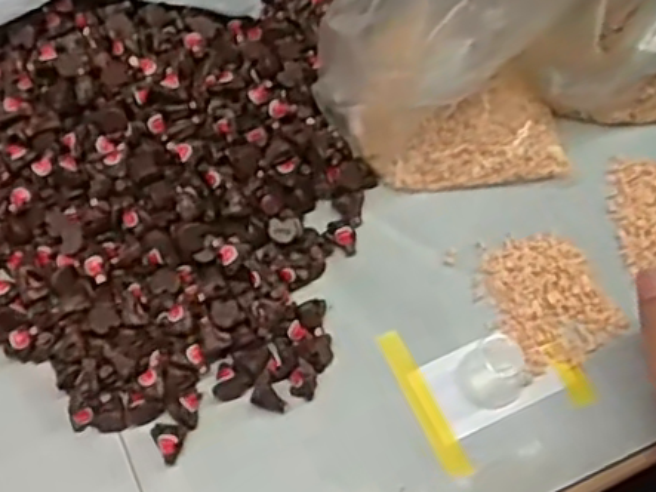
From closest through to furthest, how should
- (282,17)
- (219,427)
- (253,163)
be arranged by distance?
(219,427) → (253,163) → (282,17)

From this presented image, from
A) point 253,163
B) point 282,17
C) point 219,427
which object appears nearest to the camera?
point 219,427

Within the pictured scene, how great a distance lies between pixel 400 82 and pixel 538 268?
147 mm

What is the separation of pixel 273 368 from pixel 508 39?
0.825 ft

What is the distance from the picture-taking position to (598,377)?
531 millimetres

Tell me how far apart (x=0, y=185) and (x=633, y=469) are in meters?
0.431

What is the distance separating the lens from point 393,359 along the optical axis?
536 mm

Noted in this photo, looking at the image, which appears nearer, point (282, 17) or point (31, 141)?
point (31, 141)

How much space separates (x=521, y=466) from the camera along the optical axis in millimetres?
509

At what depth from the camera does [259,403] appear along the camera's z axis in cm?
51.3

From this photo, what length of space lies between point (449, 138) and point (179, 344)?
226 mm

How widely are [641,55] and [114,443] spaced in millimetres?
405

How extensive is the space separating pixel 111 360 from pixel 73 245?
0.272 feet

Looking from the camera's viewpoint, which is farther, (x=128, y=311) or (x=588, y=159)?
(x=588, y=159)

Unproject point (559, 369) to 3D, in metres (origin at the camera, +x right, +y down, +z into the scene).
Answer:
(0.140, 0.075, 0.529)

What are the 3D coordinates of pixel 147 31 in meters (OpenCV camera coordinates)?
(-0.127, -0.150, 0.602)

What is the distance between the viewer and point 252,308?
0.532m

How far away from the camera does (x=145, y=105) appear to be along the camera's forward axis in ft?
1.836

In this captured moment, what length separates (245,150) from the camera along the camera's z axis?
569 mm

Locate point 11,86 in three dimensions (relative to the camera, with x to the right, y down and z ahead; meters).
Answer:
(-0.209, -0.105, 0.562)

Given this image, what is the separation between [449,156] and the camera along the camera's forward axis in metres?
0.583

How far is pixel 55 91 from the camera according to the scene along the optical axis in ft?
1.878

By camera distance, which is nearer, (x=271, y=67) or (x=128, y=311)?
(x=128, y=311)
